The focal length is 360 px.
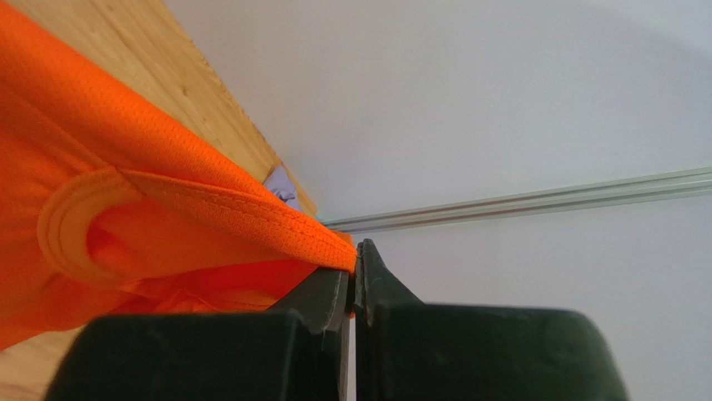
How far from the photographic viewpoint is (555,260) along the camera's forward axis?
59.8cm

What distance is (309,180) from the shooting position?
835mm

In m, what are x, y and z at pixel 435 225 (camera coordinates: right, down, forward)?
(0.181, 0.056, 0.771)

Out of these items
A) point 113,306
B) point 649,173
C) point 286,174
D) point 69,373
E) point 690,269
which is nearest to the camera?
point 69,373

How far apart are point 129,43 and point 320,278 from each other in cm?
62.6

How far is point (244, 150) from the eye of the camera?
722 mm

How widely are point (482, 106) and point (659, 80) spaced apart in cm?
23.3

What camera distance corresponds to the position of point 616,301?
515 millimetres

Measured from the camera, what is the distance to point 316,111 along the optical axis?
68.8 cm

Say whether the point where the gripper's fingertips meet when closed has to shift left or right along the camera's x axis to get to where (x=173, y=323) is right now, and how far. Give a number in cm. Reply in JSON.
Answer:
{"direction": "left", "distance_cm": 1.6}

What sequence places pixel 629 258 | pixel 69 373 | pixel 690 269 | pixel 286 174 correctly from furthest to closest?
pixel 286 174
pixel 629 258
pixel 690 269
pixel 69 373

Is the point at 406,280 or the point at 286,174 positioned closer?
the point at 406,280

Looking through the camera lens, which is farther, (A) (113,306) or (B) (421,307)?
(A) (113,306)

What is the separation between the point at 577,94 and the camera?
21.04 inches

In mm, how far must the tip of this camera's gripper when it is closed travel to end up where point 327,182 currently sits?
679

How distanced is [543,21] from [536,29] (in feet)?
0.041

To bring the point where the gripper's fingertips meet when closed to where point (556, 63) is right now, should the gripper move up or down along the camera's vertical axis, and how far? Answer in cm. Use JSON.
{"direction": "up", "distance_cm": 21.3}

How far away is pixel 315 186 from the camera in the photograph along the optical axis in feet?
2.772

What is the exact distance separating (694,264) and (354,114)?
0.565 meters

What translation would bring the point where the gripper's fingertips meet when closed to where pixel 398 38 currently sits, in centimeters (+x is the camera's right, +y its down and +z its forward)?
(7.3, -26.3, 39.9)

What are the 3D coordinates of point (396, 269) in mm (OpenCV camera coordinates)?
(94, 145, 739)

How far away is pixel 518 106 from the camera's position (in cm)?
57.1

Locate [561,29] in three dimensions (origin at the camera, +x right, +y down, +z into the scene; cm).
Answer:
(28.5, -23.0, 48.1)

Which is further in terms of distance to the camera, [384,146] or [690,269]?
[384,146]

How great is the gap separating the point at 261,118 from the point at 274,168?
0.361 feet

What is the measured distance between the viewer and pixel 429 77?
57.7 cm

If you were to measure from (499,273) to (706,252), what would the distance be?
0.916 ft
